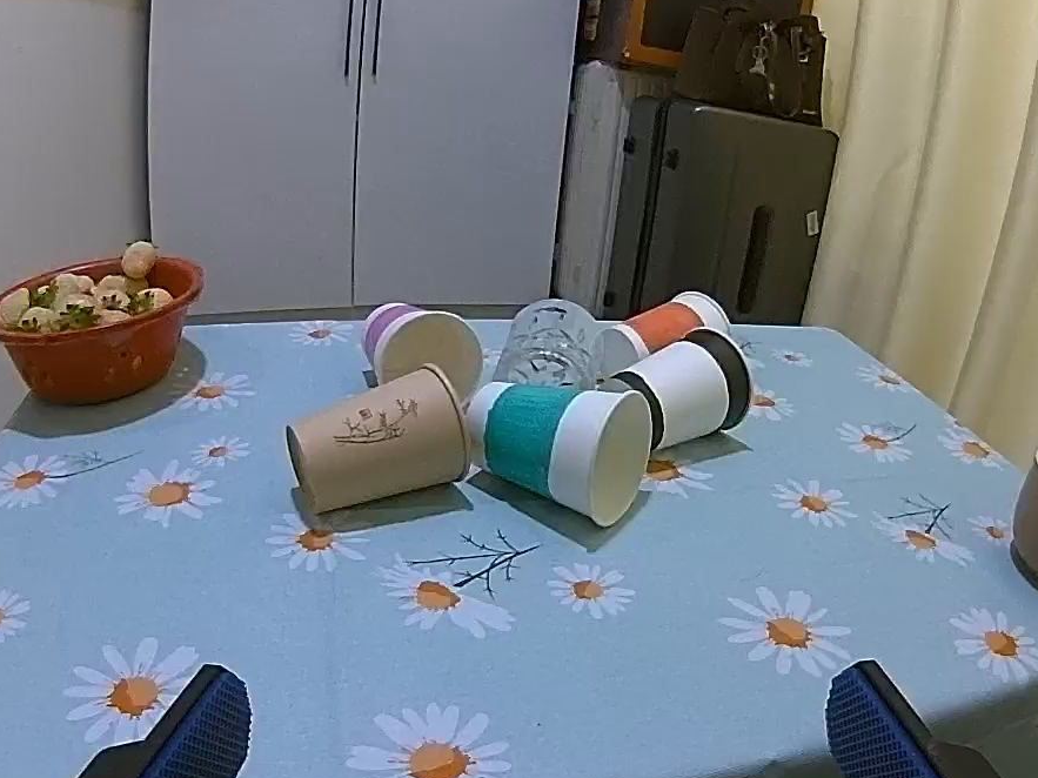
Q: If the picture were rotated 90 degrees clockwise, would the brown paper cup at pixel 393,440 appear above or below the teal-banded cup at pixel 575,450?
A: above
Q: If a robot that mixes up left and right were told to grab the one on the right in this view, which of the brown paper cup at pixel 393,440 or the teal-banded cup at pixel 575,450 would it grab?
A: the brown paper cup
